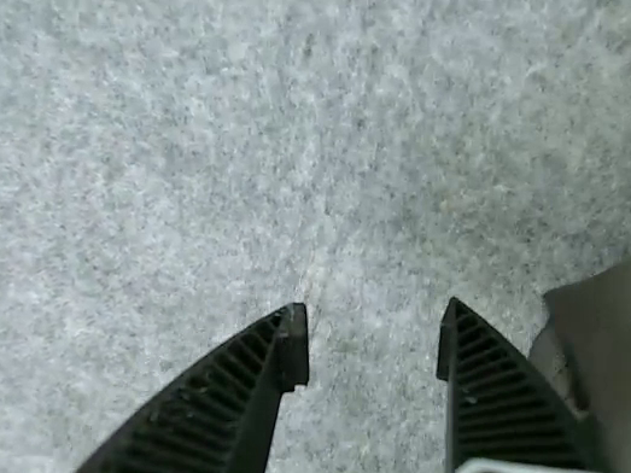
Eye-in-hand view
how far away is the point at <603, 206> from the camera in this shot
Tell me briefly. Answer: I'd say 15.9 centimetres.
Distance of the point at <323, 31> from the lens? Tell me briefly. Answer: It's 15.4 centimetres away.
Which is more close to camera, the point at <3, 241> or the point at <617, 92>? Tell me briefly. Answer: The point at <617, 92> is closer to the camera.
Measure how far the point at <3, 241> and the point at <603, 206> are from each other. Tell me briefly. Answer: It's about 18.5 centimetres.
